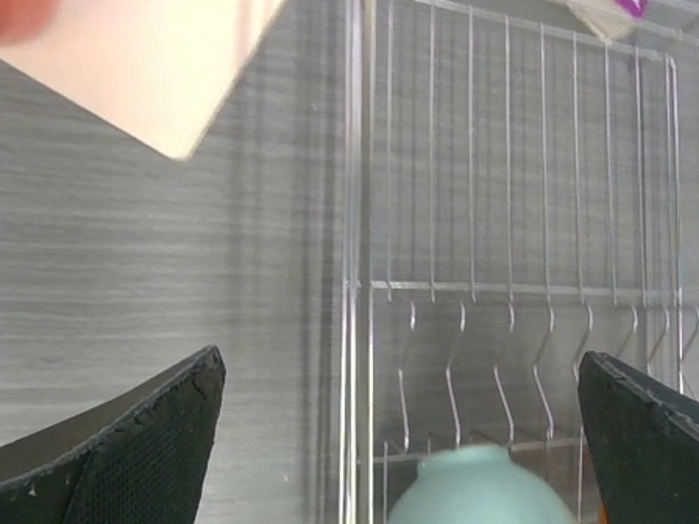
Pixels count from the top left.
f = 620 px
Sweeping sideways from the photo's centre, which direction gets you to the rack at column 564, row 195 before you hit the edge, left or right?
Right.
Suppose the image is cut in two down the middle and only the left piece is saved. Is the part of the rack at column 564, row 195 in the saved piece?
No.
